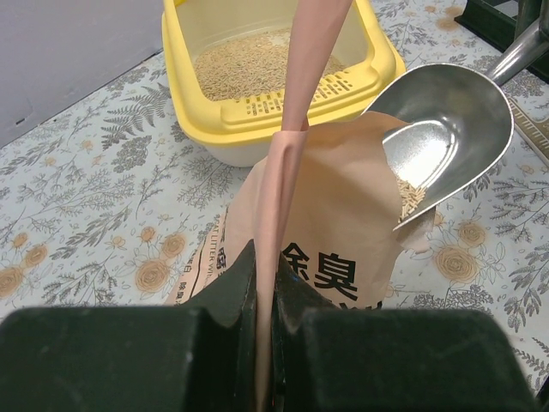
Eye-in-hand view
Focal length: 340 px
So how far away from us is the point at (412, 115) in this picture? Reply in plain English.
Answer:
The point at (412, 115) lies at roughly 22.9 cm from the camera.
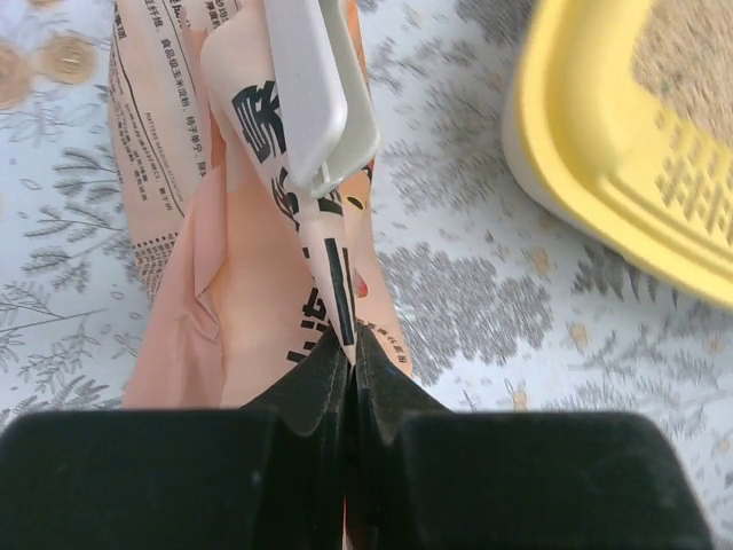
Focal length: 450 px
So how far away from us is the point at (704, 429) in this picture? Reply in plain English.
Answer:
The point at (704, 429) lies at roughly 32.6 cm from the camera.
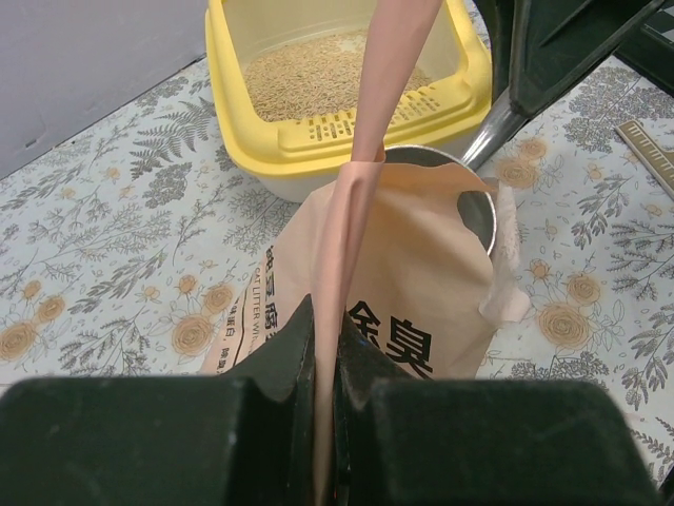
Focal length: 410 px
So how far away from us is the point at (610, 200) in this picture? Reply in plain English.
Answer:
The point at (610, 200) lies at roughly 40.5 cm from the camera.
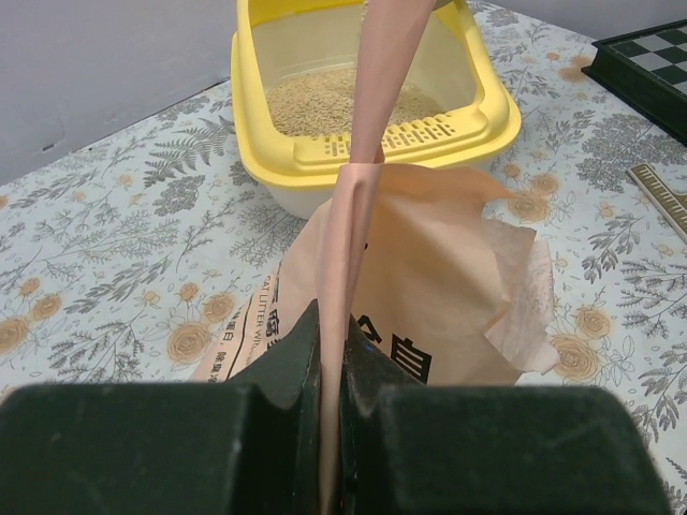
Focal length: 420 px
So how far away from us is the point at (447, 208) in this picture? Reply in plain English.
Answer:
The point at (447, 208) lies at roughly 13.5 cm from the camera.
